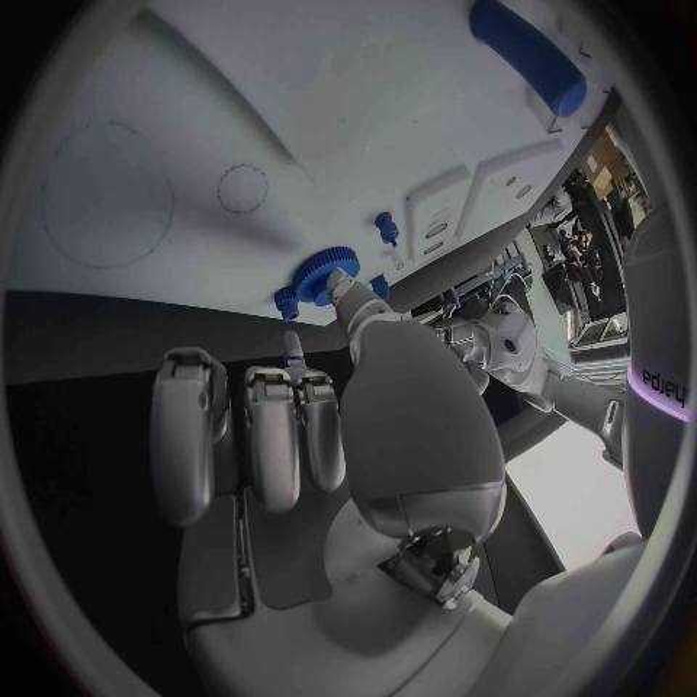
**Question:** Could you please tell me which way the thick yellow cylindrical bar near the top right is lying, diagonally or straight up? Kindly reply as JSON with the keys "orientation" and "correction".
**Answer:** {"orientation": "diagonally", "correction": "The thick cylindrical bar near the top right is blue, not yellow."}

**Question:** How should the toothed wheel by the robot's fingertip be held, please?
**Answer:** Gently, by its rim or hub

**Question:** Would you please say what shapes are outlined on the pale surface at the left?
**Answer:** Two circular outlines

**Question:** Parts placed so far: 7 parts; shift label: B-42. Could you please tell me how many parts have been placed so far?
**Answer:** 7 parts

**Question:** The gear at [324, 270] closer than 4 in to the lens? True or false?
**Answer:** False

